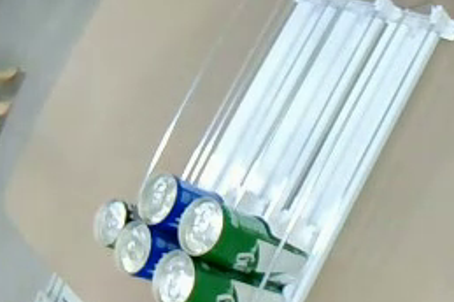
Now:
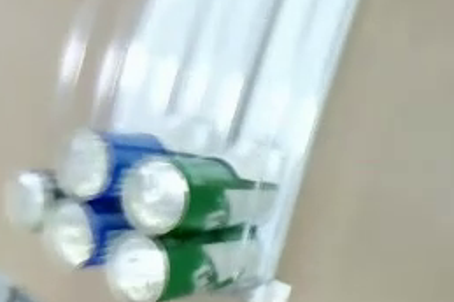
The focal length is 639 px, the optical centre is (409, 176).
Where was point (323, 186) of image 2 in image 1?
[343, 260]
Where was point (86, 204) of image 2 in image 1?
[152, 228]
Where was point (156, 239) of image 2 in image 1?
[193, 260]
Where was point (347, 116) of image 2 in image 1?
[372, 206]
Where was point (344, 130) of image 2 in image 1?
[368, 217]
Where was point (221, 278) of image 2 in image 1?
out of view
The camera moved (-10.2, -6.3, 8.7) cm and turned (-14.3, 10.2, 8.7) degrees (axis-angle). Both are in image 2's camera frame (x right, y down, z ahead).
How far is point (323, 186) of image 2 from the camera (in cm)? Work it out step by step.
Match in image 1: (343, 260)
Lens distortion: small
Corrected for the turn = (343, 260) rotated by (14.3, -10.2, -8.7) degrees = (227, 118)
Parallax in x = 227 - 323 = -96 px
Pixels from centre = 227 - 409 = -182 px
Depth = (focal length * move right - pixels from centre * move ahead) / parallax = (639 * (-10.2) - (-182) * 8.7) / (-96) = (-6517.8 - (-1583.4)) / (-96) = -4934.4 / (-96) = 51.4 cm
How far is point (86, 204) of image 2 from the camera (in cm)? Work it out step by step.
Match in image 1: (152, 228)
Lens distortion: too large to triangulate
Depth by eye ~ 41.8 cm
